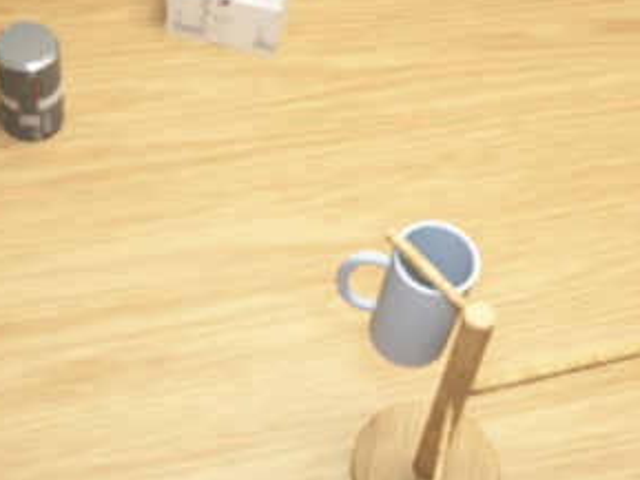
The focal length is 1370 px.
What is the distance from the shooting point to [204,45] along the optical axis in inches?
59.65

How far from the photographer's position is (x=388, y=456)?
1241 millimetres

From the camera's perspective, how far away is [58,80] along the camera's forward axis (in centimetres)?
136.3

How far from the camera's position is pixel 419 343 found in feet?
3.618

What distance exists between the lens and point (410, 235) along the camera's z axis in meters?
1.080

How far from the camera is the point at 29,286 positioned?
1318 millimetres

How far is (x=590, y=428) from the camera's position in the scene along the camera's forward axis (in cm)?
129.3

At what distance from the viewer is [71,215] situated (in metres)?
1.369

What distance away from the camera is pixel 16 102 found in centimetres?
135.8
